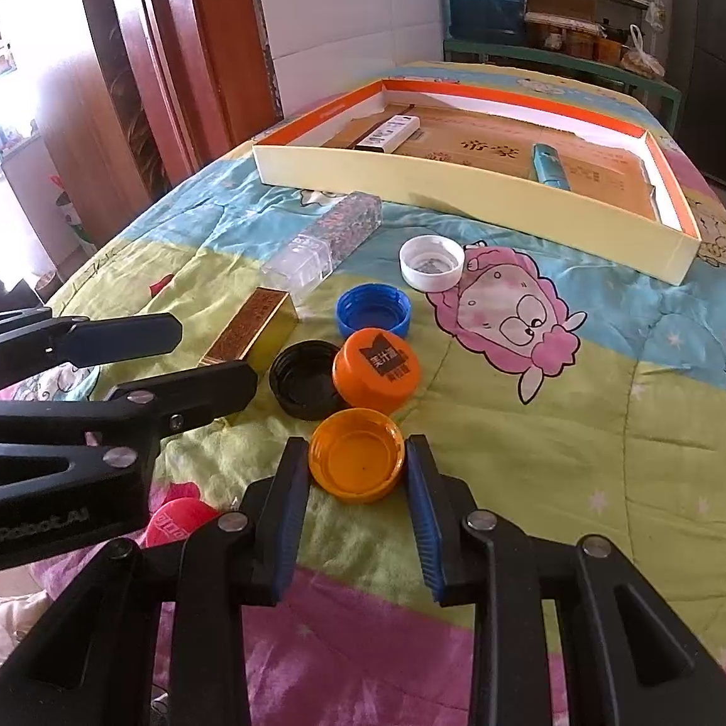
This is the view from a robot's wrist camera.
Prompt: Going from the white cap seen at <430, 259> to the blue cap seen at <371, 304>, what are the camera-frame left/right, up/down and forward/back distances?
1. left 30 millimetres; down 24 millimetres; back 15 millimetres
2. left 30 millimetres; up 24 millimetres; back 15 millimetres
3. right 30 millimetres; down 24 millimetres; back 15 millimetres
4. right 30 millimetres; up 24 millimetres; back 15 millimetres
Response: 1

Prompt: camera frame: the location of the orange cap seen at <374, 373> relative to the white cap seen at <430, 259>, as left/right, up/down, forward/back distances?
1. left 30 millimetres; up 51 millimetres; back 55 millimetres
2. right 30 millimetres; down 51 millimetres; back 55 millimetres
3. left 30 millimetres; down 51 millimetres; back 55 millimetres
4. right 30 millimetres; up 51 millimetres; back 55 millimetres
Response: 3

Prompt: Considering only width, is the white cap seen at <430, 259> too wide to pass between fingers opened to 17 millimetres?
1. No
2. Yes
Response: 2

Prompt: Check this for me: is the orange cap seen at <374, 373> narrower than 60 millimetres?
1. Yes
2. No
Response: 1

